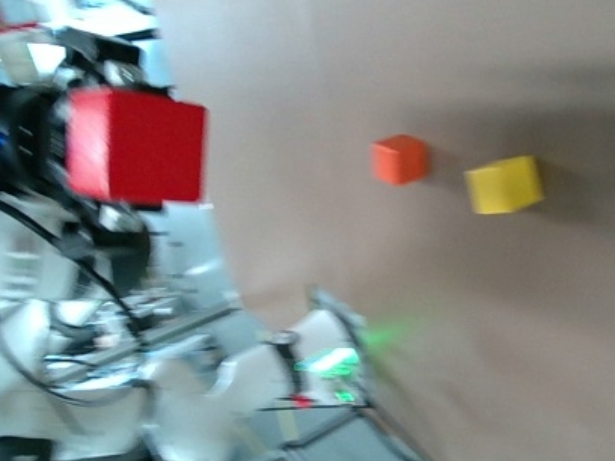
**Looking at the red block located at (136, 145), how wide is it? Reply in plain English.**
The width of the red block located at (136, 145) is 5.5cm.

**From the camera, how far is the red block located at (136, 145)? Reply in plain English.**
Along the camera's viewing axis, the red block located at (136, 145) is 29.3cm out.

